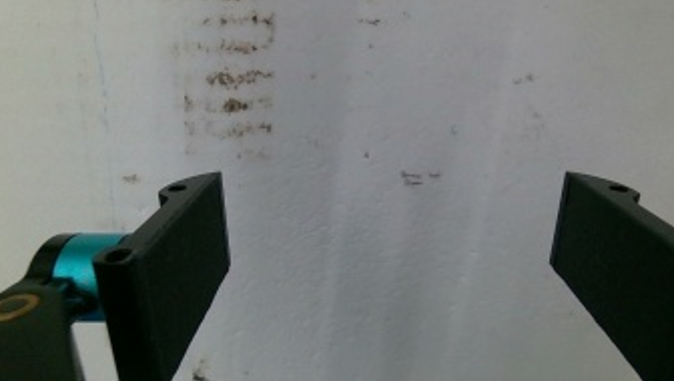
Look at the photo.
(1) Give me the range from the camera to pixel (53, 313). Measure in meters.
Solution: 0.064 m
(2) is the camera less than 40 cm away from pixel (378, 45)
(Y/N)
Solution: Y
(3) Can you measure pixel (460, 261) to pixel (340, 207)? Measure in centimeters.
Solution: 5.6 cm
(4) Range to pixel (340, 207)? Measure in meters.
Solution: 0.187 m
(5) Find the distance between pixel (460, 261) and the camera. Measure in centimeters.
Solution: 18.4 cm
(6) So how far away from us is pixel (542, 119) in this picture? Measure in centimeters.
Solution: 16.8 cm
